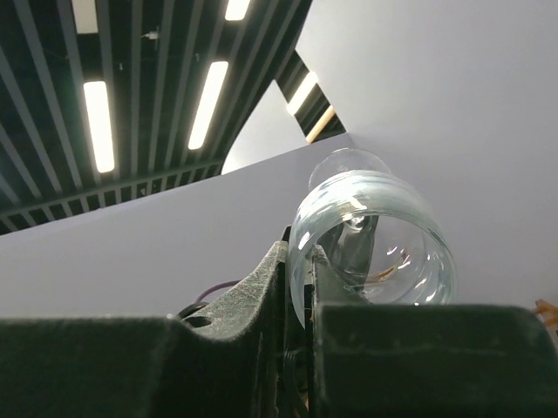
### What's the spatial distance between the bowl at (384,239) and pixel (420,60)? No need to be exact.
78 cm

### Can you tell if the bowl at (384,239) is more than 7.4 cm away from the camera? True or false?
True

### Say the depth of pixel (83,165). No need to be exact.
325 cm

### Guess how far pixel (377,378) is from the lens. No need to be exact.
4 cm

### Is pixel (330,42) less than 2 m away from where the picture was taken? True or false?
True

